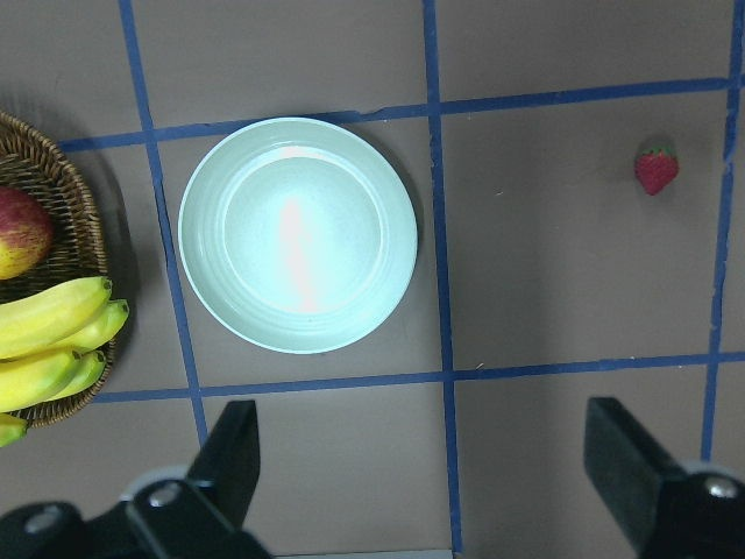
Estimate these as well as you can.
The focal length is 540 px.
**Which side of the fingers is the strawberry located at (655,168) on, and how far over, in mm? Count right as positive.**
+194

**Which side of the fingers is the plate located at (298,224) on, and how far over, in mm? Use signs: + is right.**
-89

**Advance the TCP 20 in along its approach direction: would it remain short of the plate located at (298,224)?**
no

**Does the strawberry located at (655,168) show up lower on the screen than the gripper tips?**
no

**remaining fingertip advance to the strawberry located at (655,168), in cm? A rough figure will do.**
29

